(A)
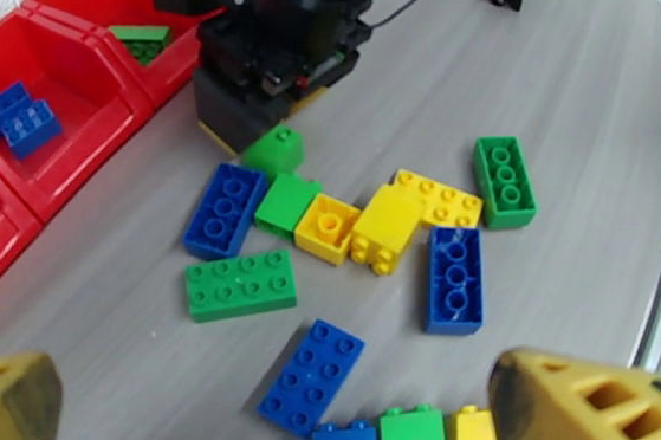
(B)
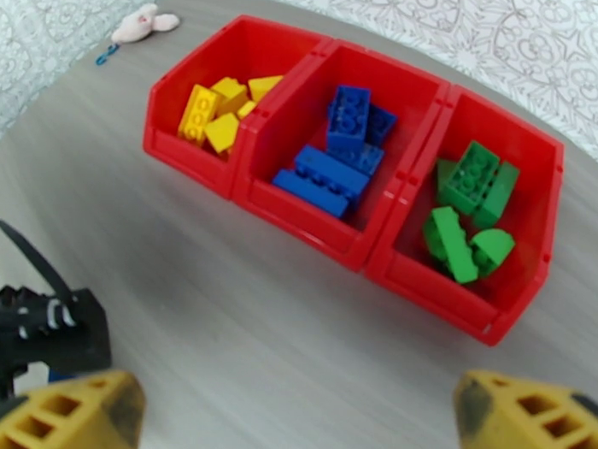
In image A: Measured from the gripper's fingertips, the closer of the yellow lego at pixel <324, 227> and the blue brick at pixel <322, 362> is the blue brick.
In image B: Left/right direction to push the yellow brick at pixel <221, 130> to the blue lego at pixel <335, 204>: right.
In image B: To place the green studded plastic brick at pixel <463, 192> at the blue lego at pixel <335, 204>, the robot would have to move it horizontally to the left in the image.
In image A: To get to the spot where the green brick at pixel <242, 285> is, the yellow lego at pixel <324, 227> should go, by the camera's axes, 5.1 cm to the left, 3.0 cm down and 2.7 cm back.
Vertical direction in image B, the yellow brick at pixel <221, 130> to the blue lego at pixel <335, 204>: down.
